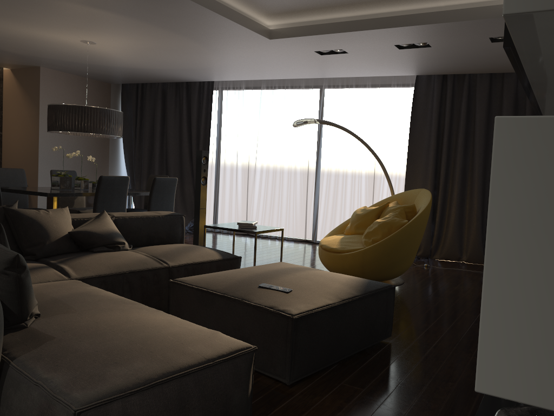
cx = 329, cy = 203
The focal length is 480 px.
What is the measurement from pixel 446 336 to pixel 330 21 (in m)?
3.28

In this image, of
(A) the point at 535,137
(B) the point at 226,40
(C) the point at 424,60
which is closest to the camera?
(A) the point at 535,137

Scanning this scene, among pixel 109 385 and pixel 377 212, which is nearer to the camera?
pixel 109 385

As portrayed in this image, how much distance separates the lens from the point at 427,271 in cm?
579

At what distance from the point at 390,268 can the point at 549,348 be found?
14.3 ft

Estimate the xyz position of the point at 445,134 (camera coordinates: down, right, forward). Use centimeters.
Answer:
(-92, 156, 640)

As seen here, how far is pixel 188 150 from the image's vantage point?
27.0 ft

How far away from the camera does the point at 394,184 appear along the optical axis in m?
7.11

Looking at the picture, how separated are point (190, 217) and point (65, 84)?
2.88 meters

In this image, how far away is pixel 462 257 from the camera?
6533 millimetres

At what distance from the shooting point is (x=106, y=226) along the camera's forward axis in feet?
11.8

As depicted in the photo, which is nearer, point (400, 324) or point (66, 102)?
point (400, 324)

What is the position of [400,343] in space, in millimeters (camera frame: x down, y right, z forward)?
(935, 476, 3184)

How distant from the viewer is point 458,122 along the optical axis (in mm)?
6403

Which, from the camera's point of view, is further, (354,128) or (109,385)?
(354,128)

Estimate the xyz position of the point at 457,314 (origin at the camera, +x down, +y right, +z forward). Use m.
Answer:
(0.92, 1.06, 3.94)

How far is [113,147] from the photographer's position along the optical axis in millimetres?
8621

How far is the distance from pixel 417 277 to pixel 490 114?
8.07ft

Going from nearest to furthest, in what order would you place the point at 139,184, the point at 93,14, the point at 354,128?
the point at 93,14 < the point at 354,128 < the point at 139,184

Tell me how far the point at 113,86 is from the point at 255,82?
2712 mm

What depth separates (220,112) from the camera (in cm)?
818

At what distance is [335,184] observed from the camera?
293 inches

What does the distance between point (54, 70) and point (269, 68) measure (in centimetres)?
362
